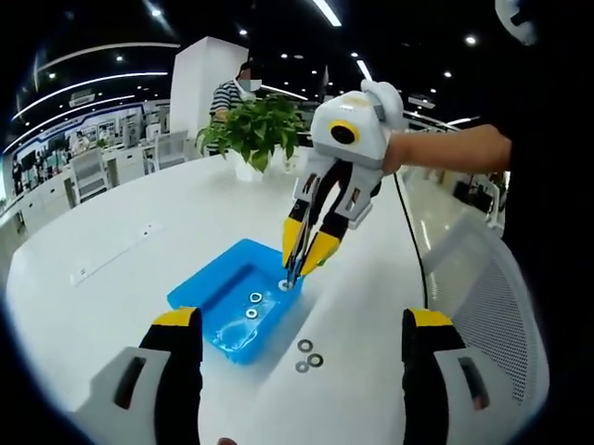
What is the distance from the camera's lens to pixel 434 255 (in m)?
0.369

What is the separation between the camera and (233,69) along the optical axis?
2.537m

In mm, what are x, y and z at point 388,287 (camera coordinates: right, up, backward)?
(157, -115, -313)

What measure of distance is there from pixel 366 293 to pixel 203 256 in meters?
0.302

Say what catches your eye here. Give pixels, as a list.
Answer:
- washer (285, 286)

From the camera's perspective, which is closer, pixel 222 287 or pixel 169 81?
pixel 222 287

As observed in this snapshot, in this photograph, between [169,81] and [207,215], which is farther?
[169,81]

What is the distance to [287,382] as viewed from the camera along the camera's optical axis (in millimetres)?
166

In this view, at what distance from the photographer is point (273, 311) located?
205 millimetres

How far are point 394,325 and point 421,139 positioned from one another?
276 millimetres

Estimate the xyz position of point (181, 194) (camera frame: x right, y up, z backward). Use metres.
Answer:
(-0.410, 0.101, -0.581)

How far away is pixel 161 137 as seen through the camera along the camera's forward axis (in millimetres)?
1850

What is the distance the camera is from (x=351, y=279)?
0.329m

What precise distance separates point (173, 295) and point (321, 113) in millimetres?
259

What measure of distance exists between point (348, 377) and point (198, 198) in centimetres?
60.0

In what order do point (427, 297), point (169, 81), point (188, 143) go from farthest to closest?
point (169, 81)
point (188, 143)
point (427, 297)

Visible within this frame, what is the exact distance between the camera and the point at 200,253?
0.343 metres

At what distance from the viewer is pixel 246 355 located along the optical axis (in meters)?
0.169
